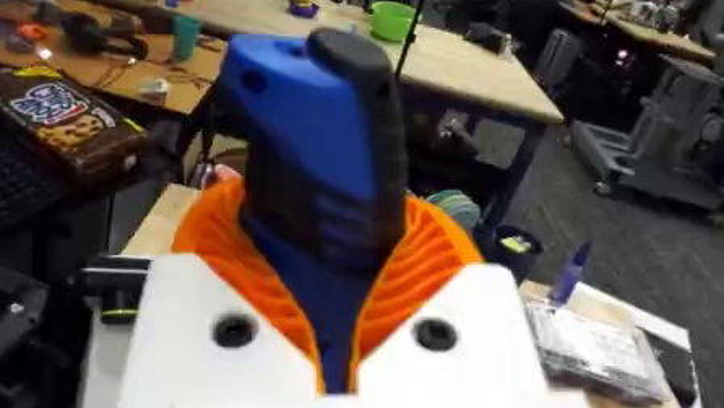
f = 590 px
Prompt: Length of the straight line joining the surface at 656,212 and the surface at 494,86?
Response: roughly 186 cm

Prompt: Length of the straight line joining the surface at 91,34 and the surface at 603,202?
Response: roughly 299 cm

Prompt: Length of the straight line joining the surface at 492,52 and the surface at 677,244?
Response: roughly 149 cm

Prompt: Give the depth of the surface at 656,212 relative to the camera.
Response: roughly 368 cm

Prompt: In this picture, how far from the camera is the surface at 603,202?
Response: roughly 357 cm

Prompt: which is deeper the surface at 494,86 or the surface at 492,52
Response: the surface at 492,52

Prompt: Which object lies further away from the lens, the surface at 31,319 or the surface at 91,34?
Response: the surface at 91,34

